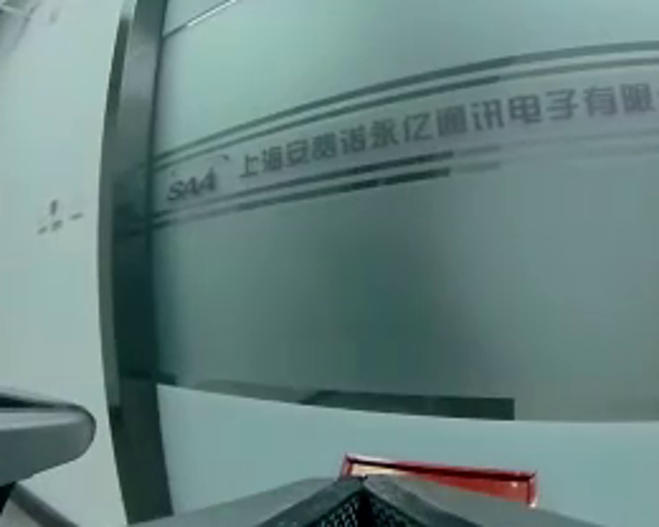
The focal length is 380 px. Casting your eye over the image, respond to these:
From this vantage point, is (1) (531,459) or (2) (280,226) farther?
(2) (280,226)

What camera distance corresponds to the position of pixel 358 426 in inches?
28.87

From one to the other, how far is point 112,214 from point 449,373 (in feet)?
3.137

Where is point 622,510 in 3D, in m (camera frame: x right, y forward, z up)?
(0.512, 0.483, -0.432)

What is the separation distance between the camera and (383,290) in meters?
0.725

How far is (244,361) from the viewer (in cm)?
87.9

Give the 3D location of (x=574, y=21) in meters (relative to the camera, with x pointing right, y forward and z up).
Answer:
(0.446, 0.574, 0.463)

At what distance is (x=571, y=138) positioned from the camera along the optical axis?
0.576 meters

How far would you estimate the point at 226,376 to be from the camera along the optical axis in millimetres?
903

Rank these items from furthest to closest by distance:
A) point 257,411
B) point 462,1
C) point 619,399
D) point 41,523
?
point 41,523
point 257,411
point 462,1
point 619,399

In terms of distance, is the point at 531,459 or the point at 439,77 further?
the point at 439,77

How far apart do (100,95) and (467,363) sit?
53.90 inches

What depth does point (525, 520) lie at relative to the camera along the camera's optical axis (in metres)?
0.069

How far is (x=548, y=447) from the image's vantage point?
0.561 meters

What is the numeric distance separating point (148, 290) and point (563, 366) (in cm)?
104.0

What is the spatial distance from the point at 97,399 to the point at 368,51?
1216 millimetres

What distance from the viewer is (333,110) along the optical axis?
31.50 inches

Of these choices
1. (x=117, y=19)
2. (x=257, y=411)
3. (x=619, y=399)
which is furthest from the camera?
(x=117, y=19)

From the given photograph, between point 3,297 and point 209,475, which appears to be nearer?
point 209,475

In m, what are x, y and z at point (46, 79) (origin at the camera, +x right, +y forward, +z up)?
(-1.263, 1.436, 0.830)

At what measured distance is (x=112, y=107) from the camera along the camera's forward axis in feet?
3.414

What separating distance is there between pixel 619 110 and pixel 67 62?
73.34 inches

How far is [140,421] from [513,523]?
114.8 centimetres
